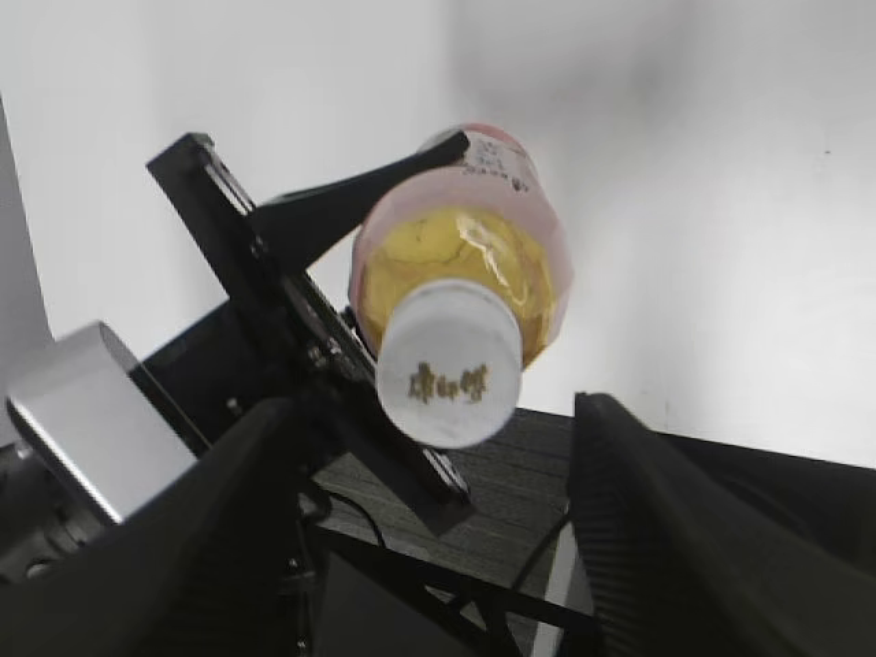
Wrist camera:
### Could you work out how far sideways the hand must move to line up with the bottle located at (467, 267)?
Right: 8 millimeters

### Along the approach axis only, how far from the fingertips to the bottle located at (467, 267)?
40 millimeters

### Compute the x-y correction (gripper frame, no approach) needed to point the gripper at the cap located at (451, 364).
Right: 3 millimeters, up: 10 millimeters

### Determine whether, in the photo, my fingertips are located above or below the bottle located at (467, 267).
Below

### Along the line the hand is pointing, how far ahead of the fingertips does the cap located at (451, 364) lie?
12 millimeters

